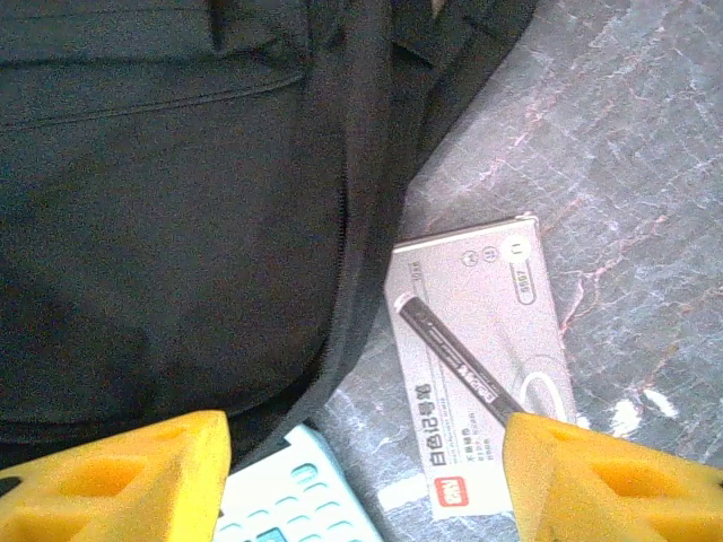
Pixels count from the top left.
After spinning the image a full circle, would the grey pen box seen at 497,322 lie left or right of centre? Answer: right
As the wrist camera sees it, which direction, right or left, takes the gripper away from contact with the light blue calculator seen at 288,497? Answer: right
